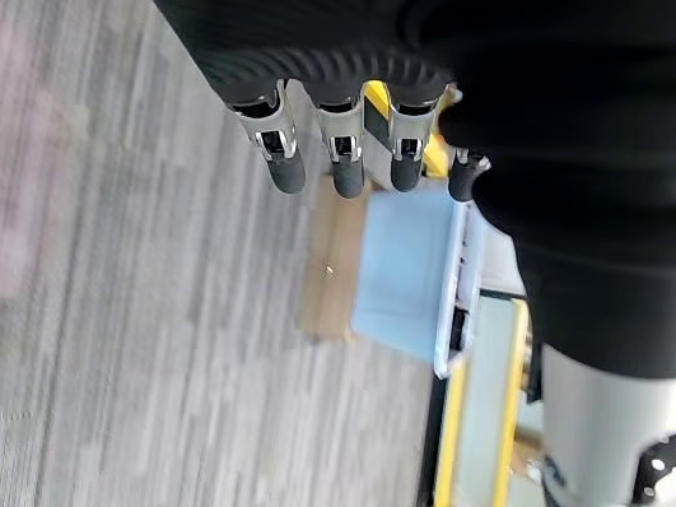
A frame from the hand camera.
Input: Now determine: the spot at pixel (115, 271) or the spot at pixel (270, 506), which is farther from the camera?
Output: spot at pixel (270, 506)
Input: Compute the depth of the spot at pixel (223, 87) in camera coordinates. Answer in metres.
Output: 0.104
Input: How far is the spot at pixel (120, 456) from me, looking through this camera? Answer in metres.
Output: 0.637
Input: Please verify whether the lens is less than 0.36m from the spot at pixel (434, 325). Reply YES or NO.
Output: NO
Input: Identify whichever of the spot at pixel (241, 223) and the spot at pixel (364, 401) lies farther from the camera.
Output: spot at pixel (364, 401)
